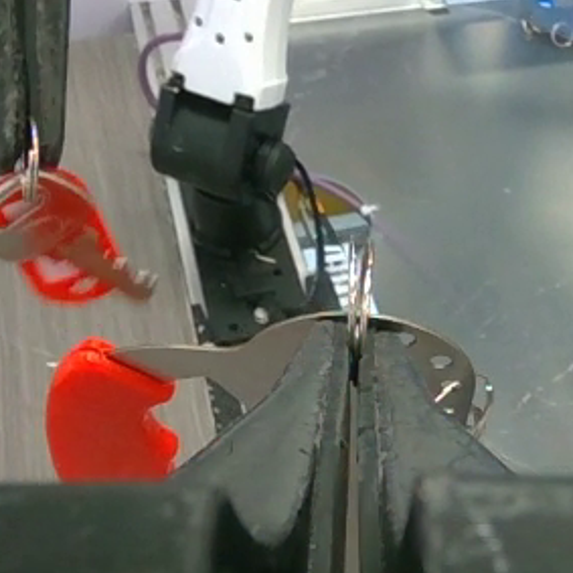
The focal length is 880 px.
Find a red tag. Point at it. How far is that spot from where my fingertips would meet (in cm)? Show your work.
Where the fingertips would meet: pixel (347, 337), depth: about 14.9 cm
Red tag: pixel (108, 440), depth: about 17.2 cm
Ahead = object depth - fingertip depth = 17.2 - 14.9 = 2.3 cm
Right of the fingertips: about -4.8 cm
Down from the fingertips: about 2.3 cm
Distance = sqrt(ahead^2 + right^2 + down^2) = sqrt(2.3^2 + (-4.8)^2 + 2.3^2) = 5.8 cm
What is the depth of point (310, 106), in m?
0.776
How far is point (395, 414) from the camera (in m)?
0.100
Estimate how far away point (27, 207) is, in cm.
18.5
